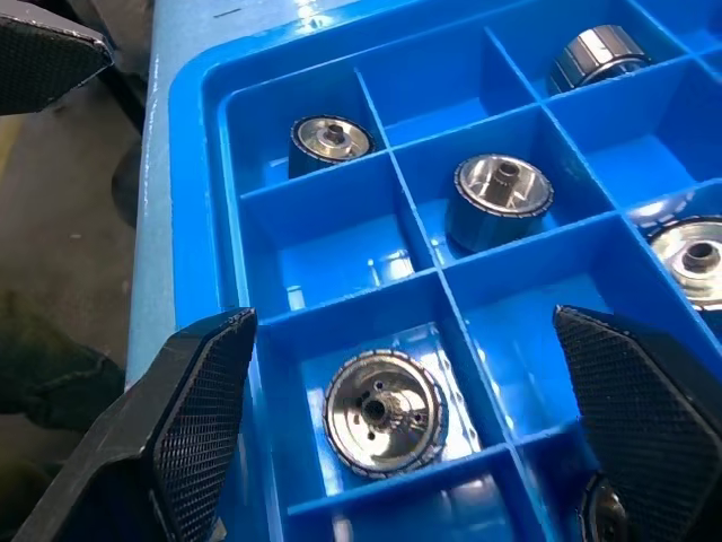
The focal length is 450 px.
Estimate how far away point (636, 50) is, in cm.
16.3
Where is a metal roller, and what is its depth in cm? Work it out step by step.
Position in the image: (502, 197)
Edges: (452, 195), (543, 215)
Size in pixels = sqrt((543 - 452)**2 + (215 - 195)**2) = 93 px
True size ~ 3.1 cm
Distance from the camera = focal length * true size / size in pixels = 450 * 3.1 / 93 = 15.0 cm
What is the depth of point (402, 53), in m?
0.18
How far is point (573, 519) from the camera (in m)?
0.12
